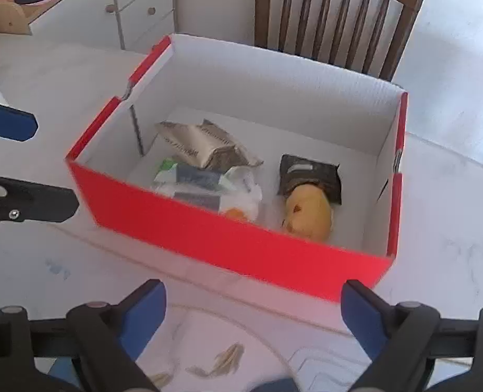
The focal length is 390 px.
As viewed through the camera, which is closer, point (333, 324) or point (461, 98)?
point (333, 324)

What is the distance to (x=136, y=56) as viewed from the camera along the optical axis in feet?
1.880

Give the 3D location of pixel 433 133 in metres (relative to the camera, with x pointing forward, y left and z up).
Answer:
(1.205, -0.655, 0.217)

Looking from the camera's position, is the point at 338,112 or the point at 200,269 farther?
the point at 338,112

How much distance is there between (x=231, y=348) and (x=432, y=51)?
103.3cm

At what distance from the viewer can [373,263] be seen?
26.8 cm

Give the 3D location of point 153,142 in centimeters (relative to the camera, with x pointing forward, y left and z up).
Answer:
(46.4, 10.8, 6.6)

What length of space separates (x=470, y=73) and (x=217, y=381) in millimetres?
1105

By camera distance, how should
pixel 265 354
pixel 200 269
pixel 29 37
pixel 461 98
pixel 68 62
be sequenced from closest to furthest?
pixel 265 354 → pixel 200 269 → pixel 68 62 → pixel 29 37 → pixel 461 98

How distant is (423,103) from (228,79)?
0.928m

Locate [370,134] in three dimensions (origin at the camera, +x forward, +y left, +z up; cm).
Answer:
(43.8, -15.2, 7.3)

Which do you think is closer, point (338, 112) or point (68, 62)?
point (338, 112)

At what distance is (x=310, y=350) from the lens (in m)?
0.328

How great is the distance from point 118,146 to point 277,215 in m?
0.181

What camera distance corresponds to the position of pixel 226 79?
1.470 ft

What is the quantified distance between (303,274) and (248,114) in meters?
0.236

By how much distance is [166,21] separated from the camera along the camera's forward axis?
1.151 meters

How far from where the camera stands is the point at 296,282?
1.116 feet

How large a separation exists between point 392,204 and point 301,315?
13.4cm

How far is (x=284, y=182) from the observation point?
40.7 centimetres

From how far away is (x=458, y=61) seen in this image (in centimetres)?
96.8

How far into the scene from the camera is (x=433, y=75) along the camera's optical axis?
3.423 feet

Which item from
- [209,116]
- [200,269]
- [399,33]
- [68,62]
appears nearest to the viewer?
[200,269]
